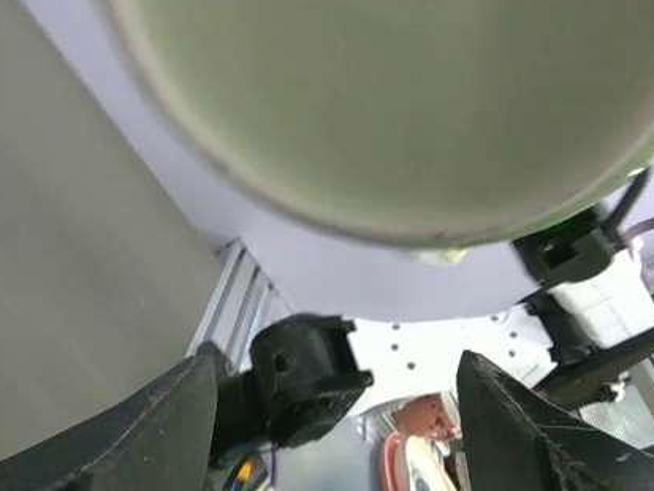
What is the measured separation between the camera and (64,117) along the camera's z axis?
0.575 metres

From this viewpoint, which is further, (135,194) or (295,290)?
(295,290)

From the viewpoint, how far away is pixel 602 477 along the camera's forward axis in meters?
0.073

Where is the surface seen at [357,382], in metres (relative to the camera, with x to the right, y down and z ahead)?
(0.022, 0.100, 0.446)

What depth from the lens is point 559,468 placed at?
78 mm

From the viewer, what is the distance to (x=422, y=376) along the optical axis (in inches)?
18.70

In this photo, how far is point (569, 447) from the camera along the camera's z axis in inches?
3.34

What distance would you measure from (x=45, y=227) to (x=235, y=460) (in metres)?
0.239

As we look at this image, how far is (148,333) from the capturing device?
526 mm

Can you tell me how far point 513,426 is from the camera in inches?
3.74

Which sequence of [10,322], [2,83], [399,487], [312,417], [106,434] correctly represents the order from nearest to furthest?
[106,434], [10,322], [312,417], [2,83], [399,487]

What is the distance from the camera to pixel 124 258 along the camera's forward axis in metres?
0.549

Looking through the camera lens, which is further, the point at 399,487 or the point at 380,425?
the point at 380,425

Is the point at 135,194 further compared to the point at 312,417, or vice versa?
the point at 135,194

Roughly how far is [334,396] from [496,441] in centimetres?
34.2

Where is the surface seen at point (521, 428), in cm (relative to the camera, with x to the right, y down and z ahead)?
(3.0, 2.8, 9.3)

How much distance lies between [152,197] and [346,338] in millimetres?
294

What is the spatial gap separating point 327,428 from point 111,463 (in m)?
0.389

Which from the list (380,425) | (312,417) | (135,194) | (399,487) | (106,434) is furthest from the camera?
(380,425)

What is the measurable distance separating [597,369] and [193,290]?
388 millimetres

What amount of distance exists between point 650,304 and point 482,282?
320mm

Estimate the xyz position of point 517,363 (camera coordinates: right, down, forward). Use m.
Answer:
(0.157, 0.097, 0.503)

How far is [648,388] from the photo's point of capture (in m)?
0.867
